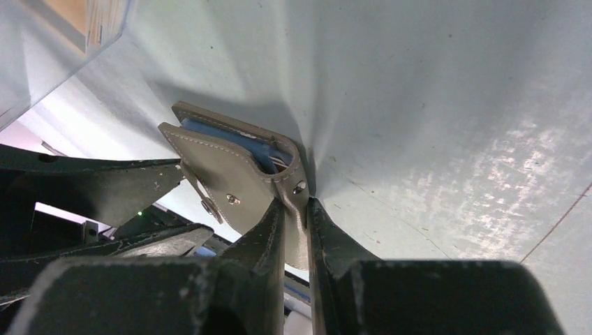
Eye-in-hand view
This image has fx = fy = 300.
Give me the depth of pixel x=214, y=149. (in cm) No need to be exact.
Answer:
~13 centimetres
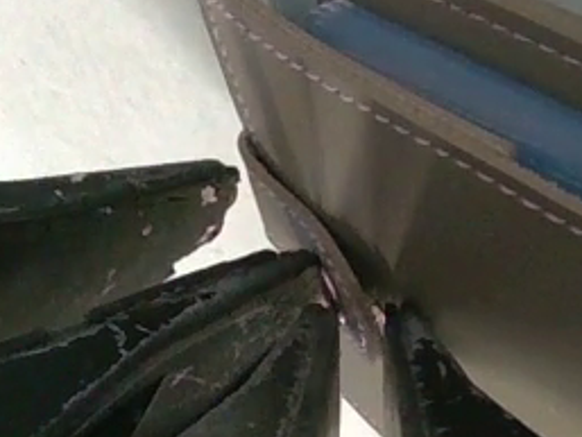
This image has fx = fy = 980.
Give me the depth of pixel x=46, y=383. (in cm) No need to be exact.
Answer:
~11 centimetres
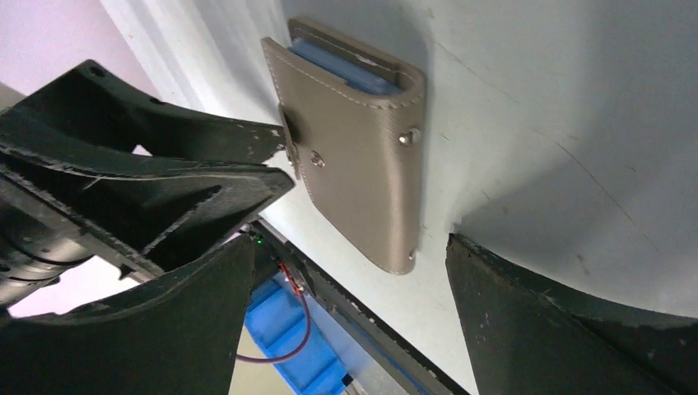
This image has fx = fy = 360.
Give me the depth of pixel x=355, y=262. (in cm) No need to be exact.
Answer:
~28 centimetres
